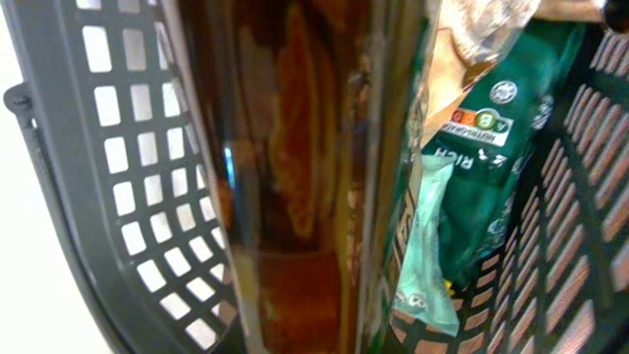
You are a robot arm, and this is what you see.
Depth estimate for the spot at pixel (486, 145), please. No need to be exact. Answer in a sentence. -> It's roughly 200 mm from the lens.
what depth is the spot at pixel (531, 101) at
No need to be exact. Tell me briefly. -> 186 mm or so.
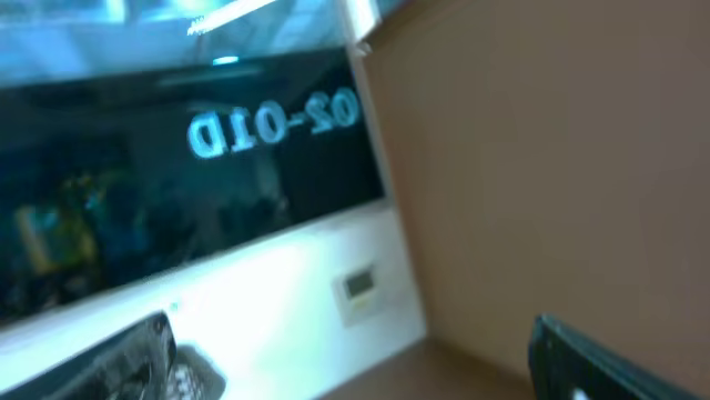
Depth estimate for the spot at pixel (692, 146), please. No need to be exact. Answer in a sentence. -> It's roughly 410 mm from the lens.
what depth is the spot at pixel (606, 163) at
No need to be exact. Tell me briefly. -> 495 mm or so.
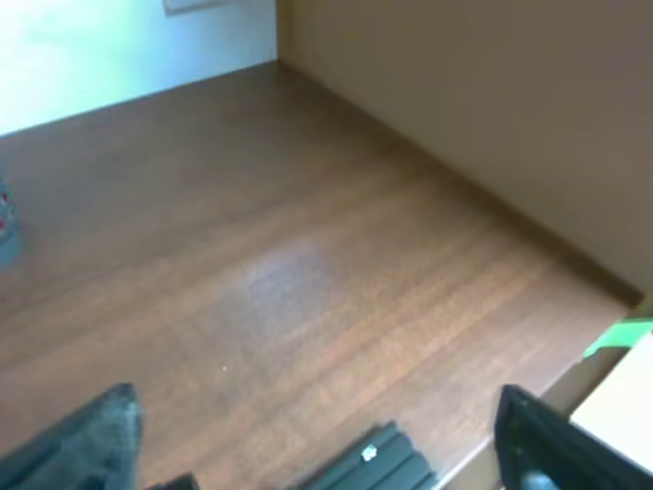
Depth estimate for the spot at pixel (593, 451), please. No need to be exact. Answer in a sentence. -> It's roughly 66 mm from the lens.
what depth is the spot at pixel (188, 57) at
No need to be exact. Tell me briefly. -> 845 mm or so.
